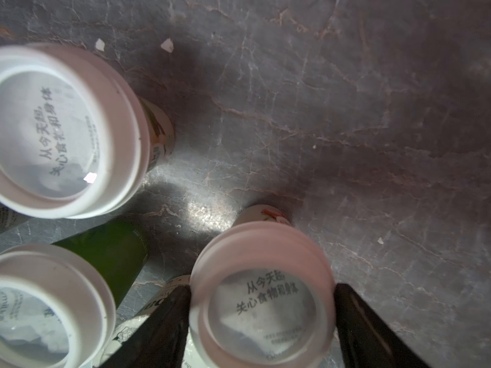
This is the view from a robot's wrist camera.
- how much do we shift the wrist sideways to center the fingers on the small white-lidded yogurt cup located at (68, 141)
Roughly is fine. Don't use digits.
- nine centimetres left
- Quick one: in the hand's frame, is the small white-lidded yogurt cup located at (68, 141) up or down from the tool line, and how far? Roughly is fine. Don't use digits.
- six centimetres up
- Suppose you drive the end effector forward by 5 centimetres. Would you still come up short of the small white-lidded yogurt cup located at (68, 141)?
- nope
